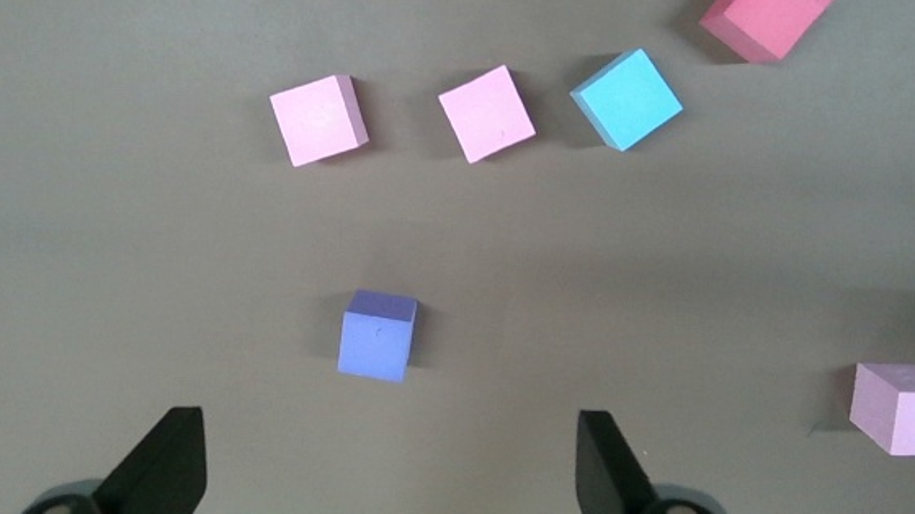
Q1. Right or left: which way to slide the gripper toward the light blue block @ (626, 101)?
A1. Hmm, right.

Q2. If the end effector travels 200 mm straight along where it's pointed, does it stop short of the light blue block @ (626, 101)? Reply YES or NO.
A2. YES

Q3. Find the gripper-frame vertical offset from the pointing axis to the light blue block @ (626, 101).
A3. Go 117 mm up.

